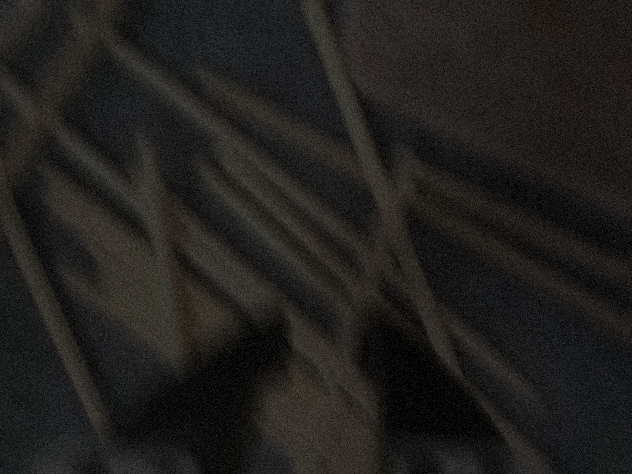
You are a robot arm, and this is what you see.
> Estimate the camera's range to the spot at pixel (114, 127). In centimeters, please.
14 centimetres
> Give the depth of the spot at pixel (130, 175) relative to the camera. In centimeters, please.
14 centimetres
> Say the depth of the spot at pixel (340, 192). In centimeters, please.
14 centimetres
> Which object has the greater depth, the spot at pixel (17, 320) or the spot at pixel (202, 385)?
the spot at pixel (17, 320)
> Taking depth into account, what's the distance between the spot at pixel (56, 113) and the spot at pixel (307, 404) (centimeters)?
12 centimetres
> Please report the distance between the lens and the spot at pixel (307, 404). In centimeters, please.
15 centimetres
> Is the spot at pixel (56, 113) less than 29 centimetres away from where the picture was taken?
yes
